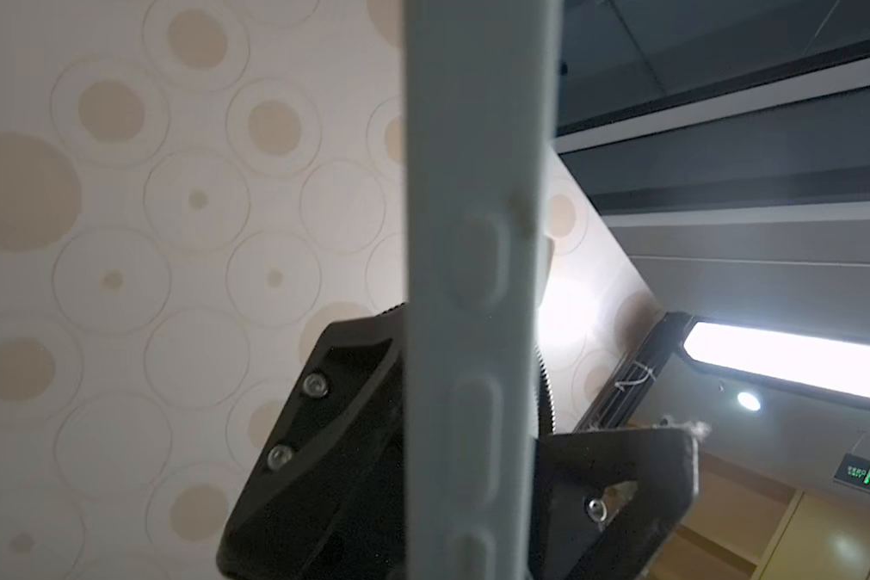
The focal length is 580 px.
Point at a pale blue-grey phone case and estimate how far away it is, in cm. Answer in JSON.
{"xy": [479, 193], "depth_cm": 4.6}
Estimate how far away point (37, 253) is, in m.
0.558
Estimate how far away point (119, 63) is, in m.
0.584
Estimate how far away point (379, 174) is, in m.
0.709
